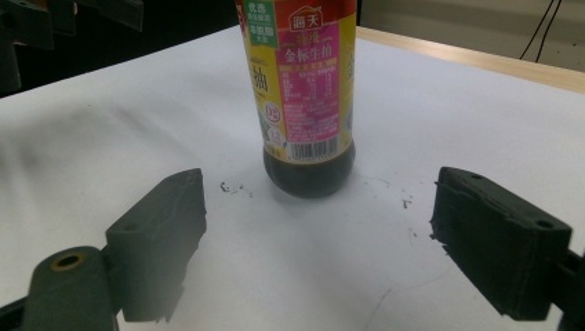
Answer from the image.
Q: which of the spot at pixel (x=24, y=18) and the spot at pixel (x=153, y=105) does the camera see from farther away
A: Measured from the camera, the farther of the spot at pixel (x=24, y=18) and the spot at pixel (x=153, y=105) is the spot at pixel (x=153, y=105).
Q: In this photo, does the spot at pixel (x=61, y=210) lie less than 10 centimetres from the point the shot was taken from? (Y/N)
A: N
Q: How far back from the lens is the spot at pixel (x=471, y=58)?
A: The spot at pixel (x=471, y=58) is at a depth of 40.4 centimetres.
